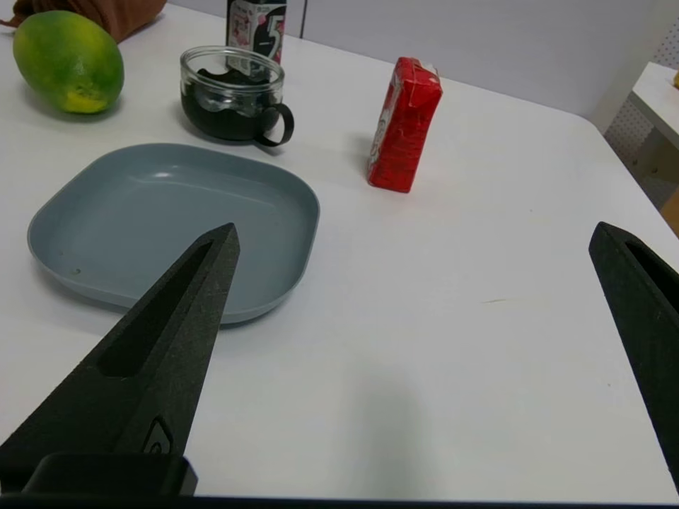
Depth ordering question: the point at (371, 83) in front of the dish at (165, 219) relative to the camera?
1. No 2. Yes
1
